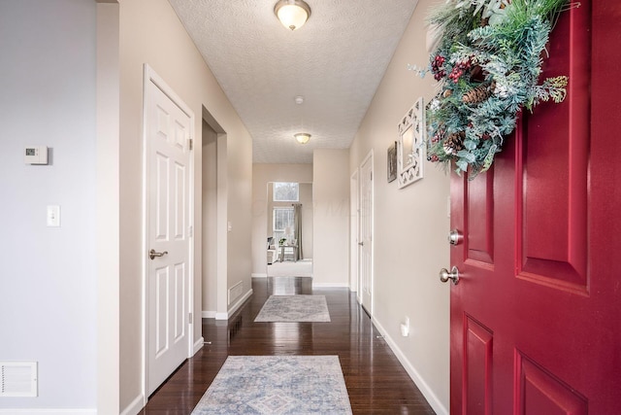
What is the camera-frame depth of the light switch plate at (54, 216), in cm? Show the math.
Opposite edges: (53, 205), (53, 227)
Physical span across the line of sight ≈ 12.0 cm
Span in pixels = 227 - 205 = 22 px
Focal length ≈ 320 px
Distance = focal length × physical span / span in pixels = 320 × 12.0 / 22 = 174.5 cm
